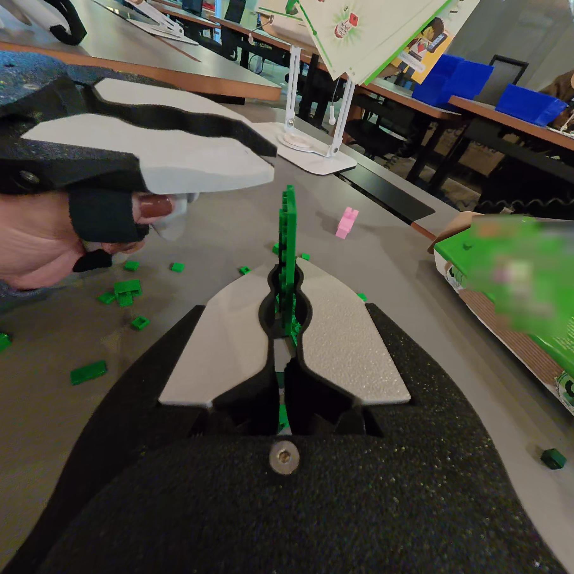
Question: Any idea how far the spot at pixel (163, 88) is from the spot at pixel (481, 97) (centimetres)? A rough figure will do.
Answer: 271 centimeters

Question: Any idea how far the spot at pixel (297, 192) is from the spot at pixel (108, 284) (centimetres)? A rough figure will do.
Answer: 27 centimeters

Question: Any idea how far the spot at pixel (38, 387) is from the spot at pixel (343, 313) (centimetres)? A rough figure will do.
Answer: 17 centimeters

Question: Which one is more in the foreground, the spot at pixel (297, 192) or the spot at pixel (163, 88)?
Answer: the spot at pixel (163, 88)

